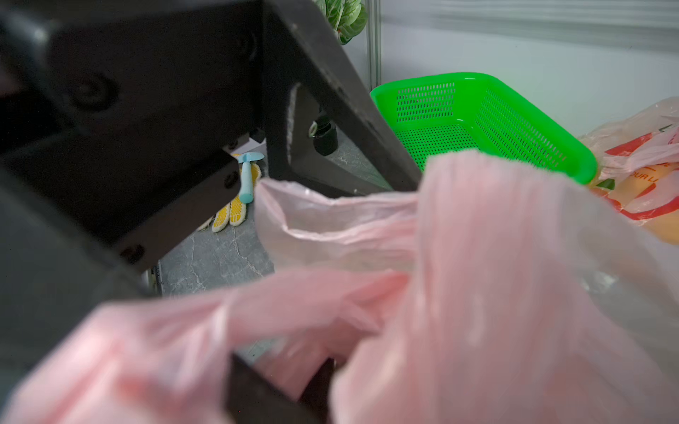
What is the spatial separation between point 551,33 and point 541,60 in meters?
0.040

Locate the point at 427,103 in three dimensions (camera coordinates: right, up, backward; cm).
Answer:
(20.4, 22.5, -56.1)

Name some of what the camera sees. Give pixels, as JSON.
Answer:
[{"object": "twisted pink handle", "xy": [301, 312]}]

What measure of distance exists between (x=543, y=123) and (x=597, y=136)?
6.5cm

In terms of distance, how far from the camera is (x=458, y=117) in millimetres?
566

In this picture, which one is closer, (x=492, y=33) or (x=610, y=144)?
(x=610, y=144)

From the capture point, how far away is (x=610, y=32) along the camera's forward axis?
0.363m

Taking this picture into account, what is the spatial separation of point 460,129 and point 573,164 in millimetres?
268

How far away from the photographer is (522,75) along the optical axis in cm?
47.7

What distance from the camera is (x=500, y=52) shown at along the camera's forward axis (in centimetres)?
49.0

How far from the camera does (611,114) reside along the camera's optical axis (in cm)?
39.6

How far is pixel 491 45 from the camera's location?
1.635ft

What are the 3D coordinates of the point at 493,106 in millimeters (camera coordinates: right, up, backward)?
(307, 188, -480)

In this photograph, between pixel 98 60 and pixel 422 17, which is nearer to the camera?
pixel 98 60

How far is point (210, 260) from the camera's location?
392 mm

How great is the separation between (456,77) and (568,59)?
0.604 feet

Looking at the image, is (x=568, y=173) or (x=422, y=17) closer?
(x=568, y=173)

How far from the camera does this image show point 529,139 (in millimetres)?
388
